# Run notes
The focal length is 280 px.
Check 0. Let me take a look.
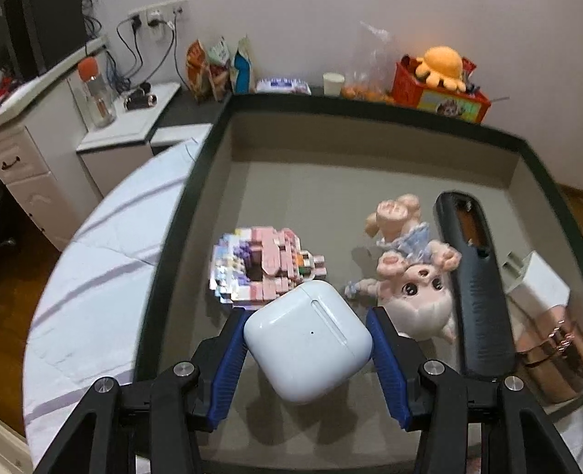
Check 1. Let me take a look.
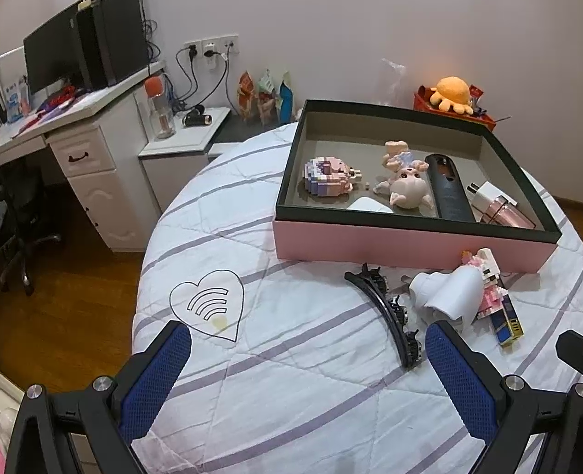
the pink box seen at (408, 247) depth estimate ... 22.1 centimeters
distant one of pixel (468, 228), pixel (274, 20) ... pixel (274, 20)
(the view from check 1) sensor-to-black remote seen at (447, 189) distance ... 28.7 centimeters
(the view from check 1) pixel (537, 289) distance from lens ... 20.4 centimeters
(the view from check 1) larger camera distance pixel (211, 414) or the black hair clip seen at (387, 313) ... the black hair clip seen at (387, 313)
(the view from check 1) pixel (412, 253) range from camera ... 22.5 centimeters
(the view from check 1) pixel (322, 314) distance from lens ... 21.1 centimeters
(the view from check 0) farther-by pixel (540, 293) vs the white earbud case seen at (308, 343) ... 3.8 centimeters
